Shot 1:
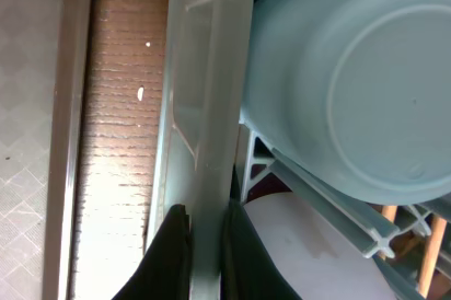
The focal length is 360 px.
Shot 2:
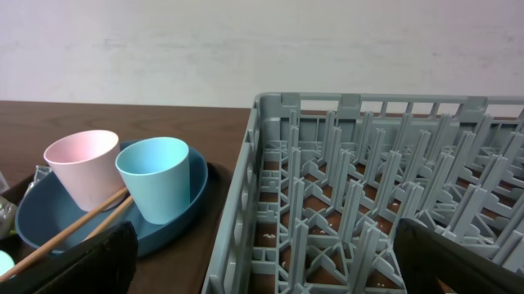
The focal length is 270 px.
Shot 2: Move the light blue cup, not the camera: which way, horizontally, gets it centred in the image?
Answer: right
